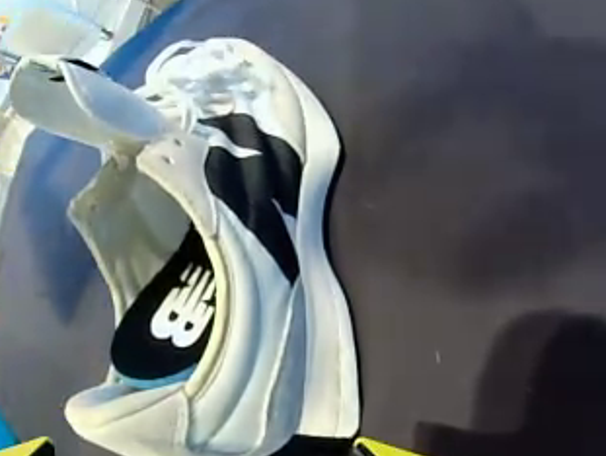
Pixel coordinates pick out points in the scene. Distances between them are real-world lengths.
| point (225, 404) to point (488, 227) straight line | 13.8 cm |
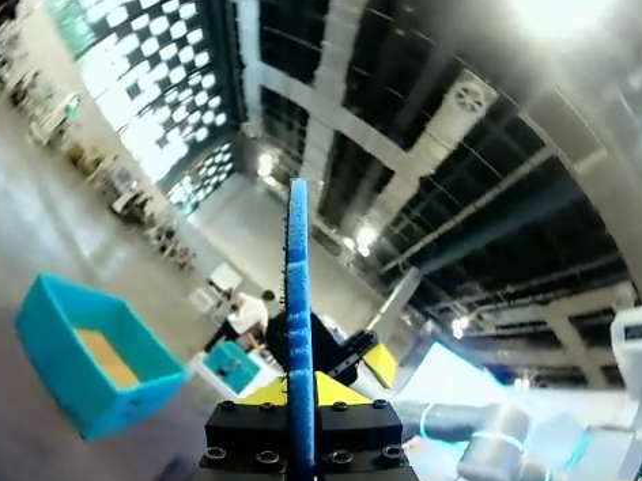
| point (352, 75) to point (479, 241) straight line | 440.1 cm |
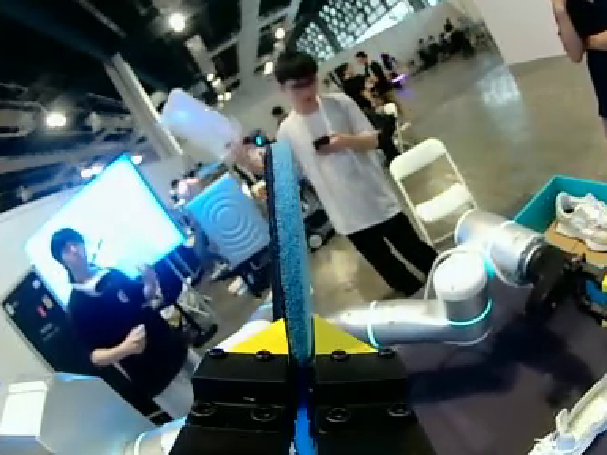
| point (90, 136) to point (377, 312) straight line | 695.3 cm |
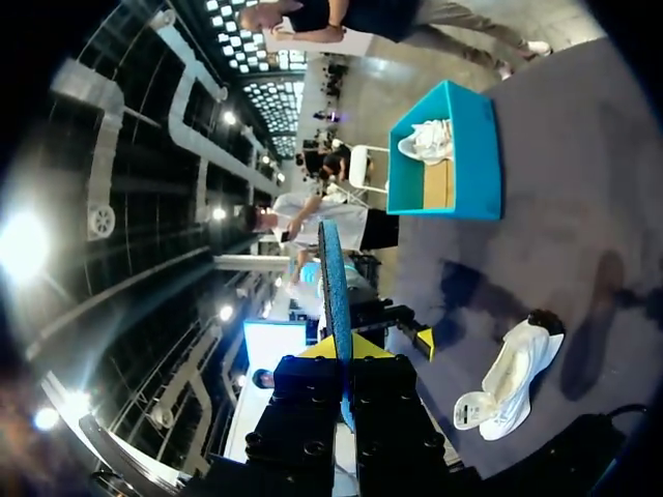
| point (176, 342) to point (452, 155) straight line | 550.0 cm |
